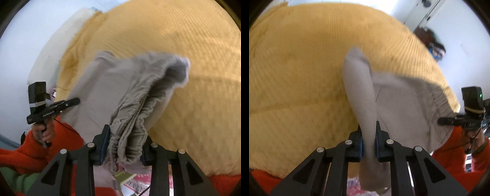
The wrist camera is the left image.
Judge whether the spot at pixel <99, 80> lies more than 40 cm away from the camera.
Nope

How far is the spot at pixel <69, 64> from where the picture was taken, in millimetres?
That's 741 mm.

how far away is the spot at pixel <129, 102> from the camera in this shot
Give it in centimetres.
9.3 cm or so.

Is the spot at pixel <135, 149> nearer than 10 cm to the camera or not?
Yep

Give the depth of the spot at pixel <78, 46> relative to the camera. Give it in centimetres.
Somewhere near 80.9 cm.

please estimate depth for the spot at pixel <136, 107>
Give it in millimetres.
Approximately 88 mm.

